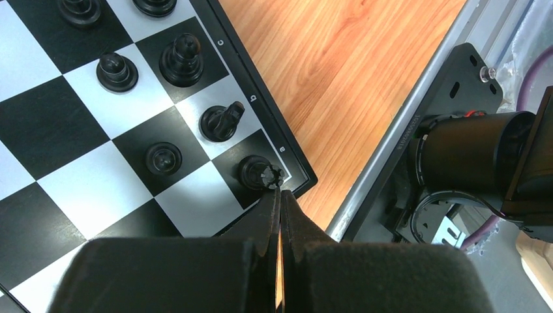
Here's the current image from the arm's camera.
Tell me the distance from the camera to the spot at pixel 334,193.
19.1 cm.
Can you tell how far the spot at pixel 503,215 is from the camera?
14.6 cm.
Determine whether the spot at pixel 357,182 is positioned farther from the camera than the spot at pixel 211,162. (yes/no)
Yes.
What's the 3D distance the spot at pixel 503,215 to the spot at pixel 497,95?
16.1 cm.
